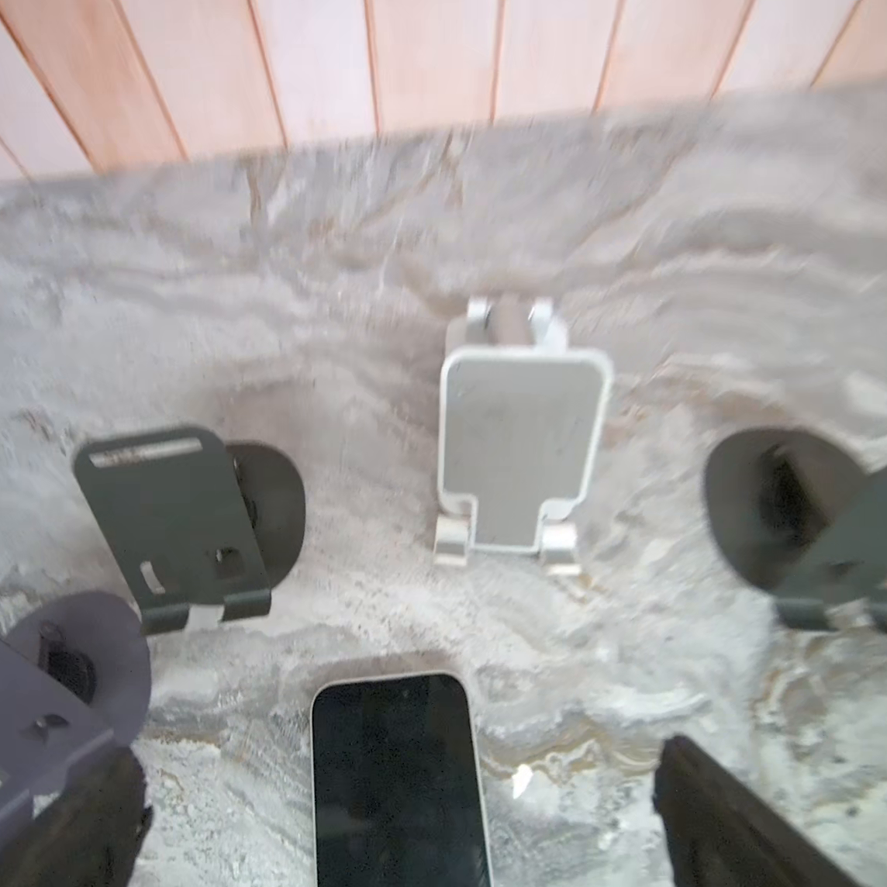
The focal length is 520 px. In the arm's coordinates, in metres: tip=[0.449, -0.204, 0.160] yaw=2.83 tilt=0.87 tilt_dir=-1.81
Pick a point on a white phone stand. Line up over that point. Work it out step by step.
White phone stand: pixel (514, 454)
Spot straight below the gripper: (421, 738)
Offset right in the picture: about 0.044 m
Offset up in the picture: about 0.105 m
Picture right, in the arm's axes = (cos(yaw), sin(yaw)) = (cos(2.83), sin(2.83)) = (-0.952, 0.307)
Picture up, in the arm's axes = (-sin(yaw), cos(yaw)) = (-0.307, -0.952)
Move = offset right * picture right + offset up * picture up = 0.044 * (-0.952, 0.307) + 0.105 * (-0.307, -0.952) = (-0.074, -0.086) m
Goal = tip + move = (0.449, -0.204) + (-0.074, -0.086) = (0.375, -0.290) m
Distance to move = sqrt((-0.074)^2 + (-0.086)^2) = 0.113 m
Already lined up (within 0.02 m)? 0.113 >= 0.02, so no
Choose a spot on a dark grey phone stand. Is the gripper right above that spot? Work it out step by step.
Dark grey phone stand: pixel (184, 516)
Spot straight below the gripper: (421, 738)
Offset right in the picture: about -0.092 m
Offset up in the picture: about 0.079 m
Picture right, in the arm's axes = (cos(yaw), sin(yaw)) = (cos(2.83), sin(2.83)) = (-0.952, 0.307)
Picture up, in the arm's axes = (-sin(yaw), cos(yaw)) = (-0.307, -0.952)
Move = offset right * picture right + offset up * picture up = -0.092 * (-0.952, 0.307) + 0.079 * (-0.307, -0.952) = (0.063, -0.103) m
Goal = tip + move = (0.449, -0.204) + (0.063, -0.103) = (0.512, -0.307) m
Distance to move = sqrt(0.063^2 + (-0.103)^2) = 0.121 m
Lined up (within 0.02 m)? 0.121 >= 0.02, so no
